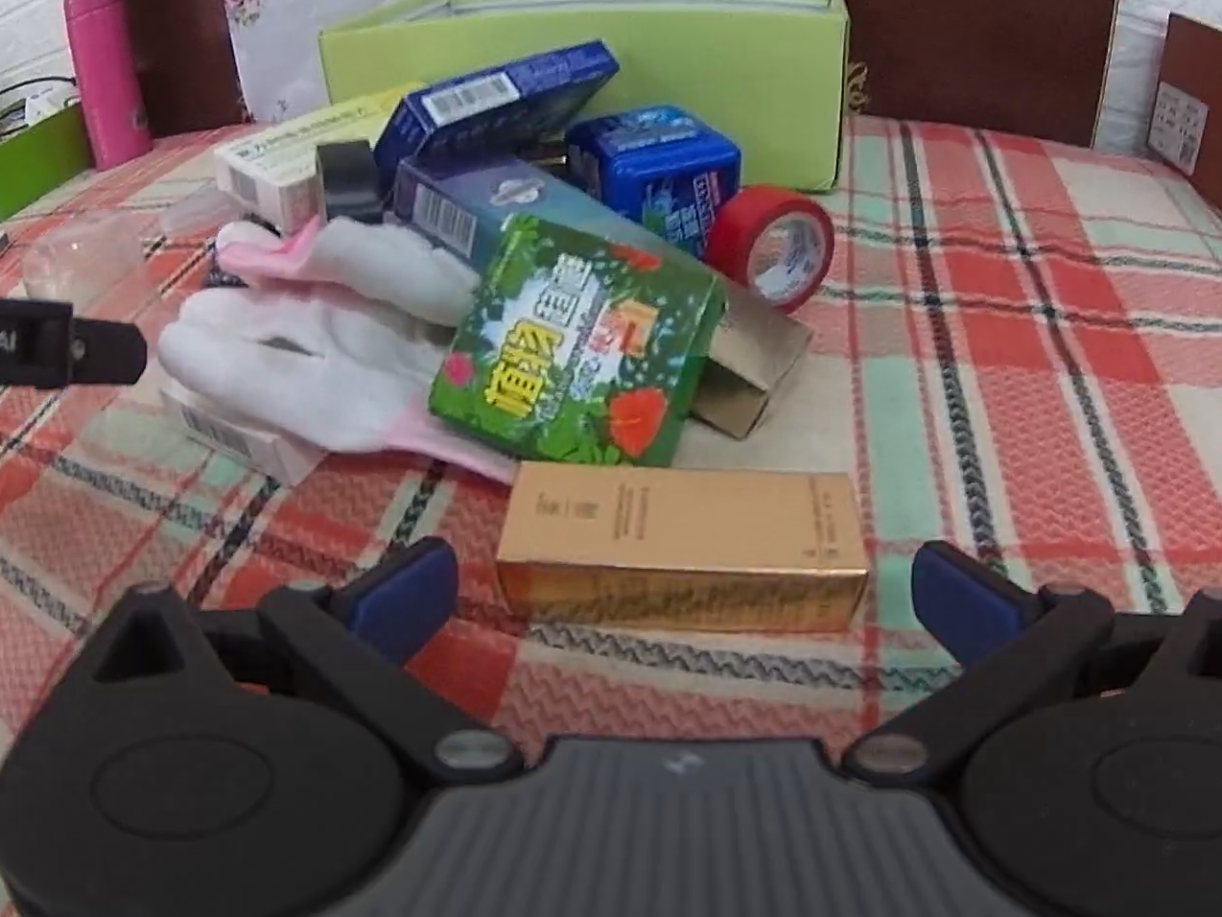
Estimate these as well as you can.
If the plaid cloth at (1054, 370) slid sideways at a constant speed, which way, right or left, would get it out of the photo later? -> left
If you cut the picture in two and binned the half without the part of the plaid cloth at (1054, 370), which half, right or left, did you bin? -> left
